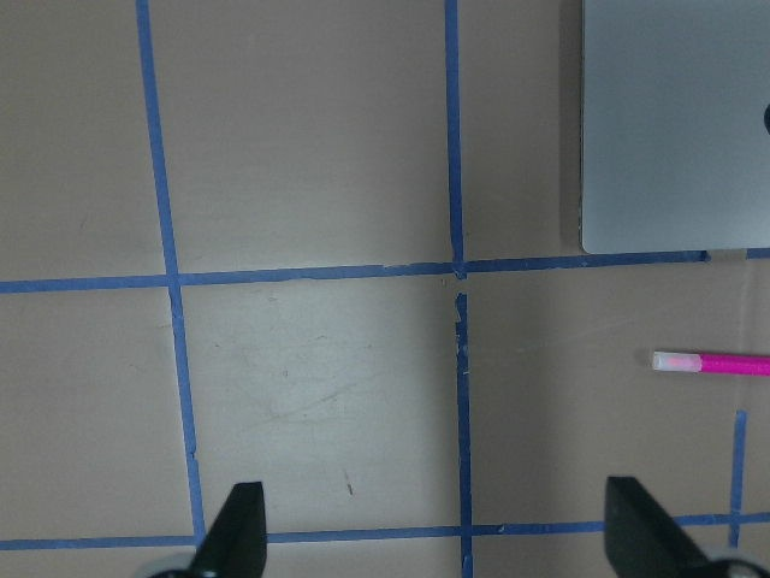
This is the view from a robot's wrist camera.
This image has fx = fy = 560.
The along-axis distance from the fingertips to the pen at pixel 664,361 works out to 31 cm.
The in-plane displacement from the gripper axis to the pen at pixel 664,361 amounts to 22 cm right and 4 cm down.
